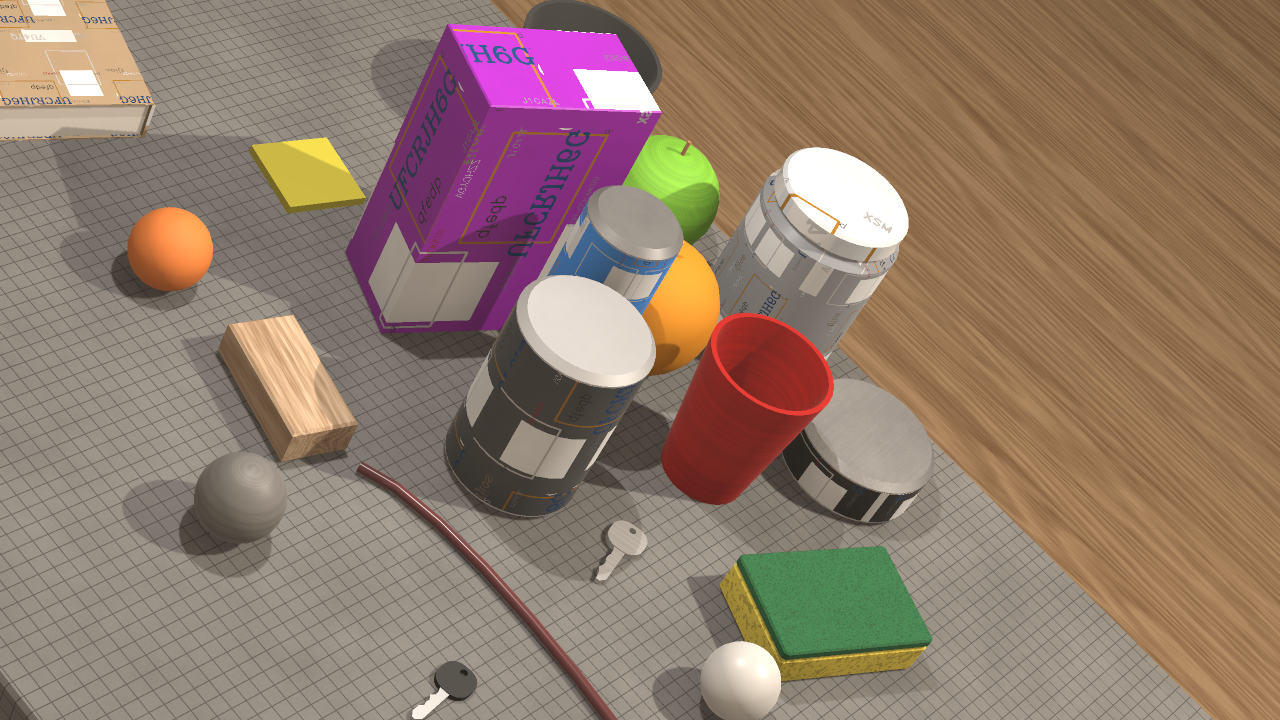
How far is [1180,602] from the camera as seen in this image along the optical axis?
263.1cm

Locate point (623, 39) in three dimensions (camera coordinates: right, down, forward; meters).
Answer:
(-0.010, -0.196, 1.269)

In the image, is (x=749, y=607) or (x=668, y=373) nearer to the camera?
(x=749, y=607)

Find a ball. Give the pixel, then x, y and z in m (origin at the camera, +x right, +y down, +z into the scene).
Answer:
[240,497], at (-0.182, 0.063, 0.945)

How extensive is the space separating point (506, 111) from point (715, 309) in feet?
0.64

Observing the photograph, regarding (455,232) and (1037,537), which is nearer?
(455,232)

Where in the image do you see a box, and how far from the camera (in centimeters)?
(495,172), 104.5 centimeters

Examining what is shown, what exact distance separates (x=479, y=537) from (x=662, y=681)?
11.6cm

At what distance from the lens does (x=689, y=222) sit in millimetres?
1217

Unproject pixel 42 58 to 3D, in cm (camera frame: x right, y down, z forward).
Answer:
(-32.0, -16.1, 111.0)

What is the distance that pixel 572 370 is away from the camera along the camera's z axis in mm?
988

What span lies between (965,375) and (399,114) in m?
1.64

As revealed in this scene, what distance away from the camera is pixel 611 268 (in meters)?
1.04

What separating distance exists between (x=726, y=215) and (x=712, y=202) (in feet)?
5.16

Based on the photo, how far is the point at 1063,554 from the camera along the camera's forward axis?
2.60m

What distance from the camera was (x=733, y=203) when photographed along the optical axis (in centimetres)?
282.0

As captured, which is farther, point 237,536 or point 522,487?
point 522,487

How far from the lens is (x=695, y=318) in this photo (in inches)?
44.49

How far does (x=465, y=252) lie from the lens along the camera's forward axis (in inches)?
42.72
